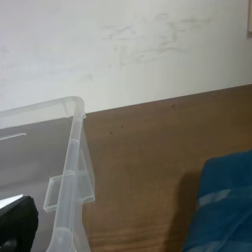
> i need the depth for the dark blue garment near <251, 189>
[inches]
8.4 in
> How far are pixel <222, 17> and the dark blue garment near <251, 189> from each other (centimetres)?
46.8 cm
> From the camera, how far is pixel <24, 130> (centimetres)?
33.4 cm
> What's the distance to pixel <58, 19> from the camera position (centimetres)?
53.1 cm
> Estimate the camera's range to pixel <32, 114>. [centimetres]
32.9 cm
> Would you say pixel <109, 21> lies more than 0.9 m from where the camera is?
nope
